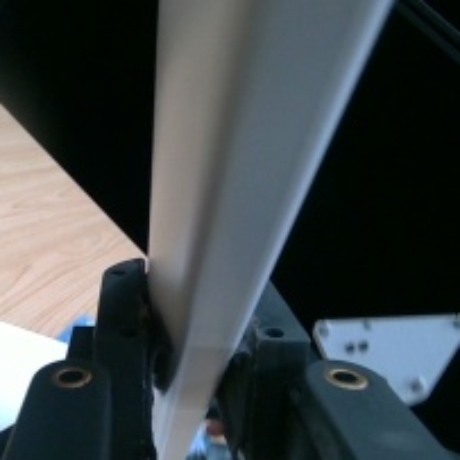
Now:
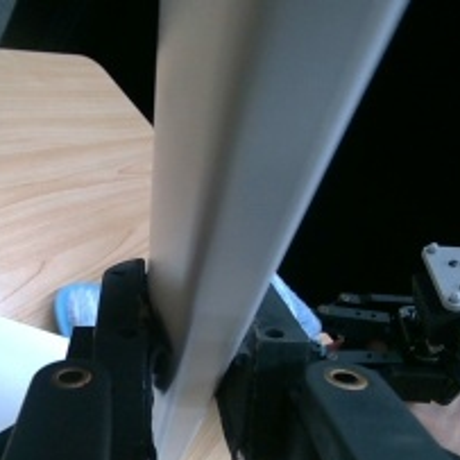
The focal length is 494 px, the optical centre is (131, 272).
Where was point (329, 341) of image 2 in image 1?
hidden
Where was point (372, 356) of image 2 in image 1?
hidden
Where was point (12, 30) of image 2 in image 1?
out of view
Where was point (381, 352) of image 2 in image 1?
hidden
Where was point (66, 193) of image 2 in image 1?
out of view
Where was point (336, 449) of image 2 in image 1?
on the gripper
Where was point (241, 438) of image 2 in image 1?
on the gripper
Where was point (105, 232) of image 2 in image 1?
out of view
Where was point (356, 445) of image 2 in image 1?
on the gripper
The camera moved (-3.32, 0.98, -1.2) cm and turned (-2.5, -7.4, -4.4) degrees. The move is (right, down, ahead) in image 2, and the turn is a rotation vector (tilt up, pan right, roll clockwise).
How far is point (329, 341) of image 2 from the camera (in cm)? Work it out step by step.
In image 1: hidden, so can't triangulate
Depth by eye ≈ 37.0 cm
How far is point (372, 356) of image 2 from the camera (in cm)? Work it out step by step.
In image 1: hidden, so can't triangulate
Depth by eye ≈ 32.7 cm
